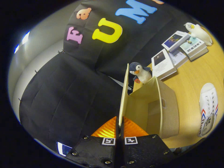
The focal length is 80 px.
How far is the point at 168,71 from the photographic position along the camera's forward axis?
1.097ft

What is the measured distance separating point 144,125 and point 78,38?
1.252 m

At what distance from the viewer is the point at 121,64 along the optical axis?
959 millimetres

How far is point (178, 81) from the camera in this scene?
301mm

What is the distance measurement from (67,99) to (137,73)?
0.815 m

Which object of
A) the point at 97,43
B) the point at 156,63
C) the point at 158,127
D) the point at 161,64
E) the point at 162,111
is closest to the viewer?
the point at 162,111

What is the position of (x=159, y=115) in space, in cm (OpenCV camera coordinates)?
(24.4, 18.8, 31.1)

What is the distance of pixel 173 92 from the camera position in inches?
11.51

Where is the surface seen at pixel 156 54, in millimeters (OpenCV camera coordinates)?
(373, -293, 532)

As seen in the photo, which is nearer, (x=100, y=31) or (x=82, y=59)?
(x=100, y=31)

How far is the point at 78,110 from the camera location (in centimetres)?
77.8

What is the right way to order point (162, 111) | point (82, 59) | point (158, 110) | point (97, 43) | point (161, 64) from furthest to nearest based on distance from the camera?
point (82, 59)
point (97, 43)
point (161, 64)
point (158, 110)
point (162, 111)

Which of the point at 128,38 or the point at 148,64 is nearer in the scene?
the point at 128,38

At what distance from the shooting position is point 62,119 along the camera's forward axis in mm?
635

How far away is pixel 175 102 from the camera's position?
240 mm

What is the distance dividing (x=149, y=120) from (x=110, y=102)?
686 millimetres

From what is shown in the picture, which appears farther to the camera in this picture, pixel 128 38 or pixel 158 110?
pixel 128 38

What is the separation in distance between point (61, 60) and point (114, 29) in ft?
3.050

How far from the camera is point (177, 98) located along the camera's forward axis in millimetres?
269

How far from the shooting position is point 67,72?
37.06 inches

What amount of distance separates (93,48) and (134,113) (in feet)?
3.090

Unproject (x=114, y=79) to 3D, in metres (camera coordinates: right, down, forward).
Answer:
(0.035, -0.085, 1.241)

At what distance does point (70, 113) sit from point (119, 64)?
92.1 cm
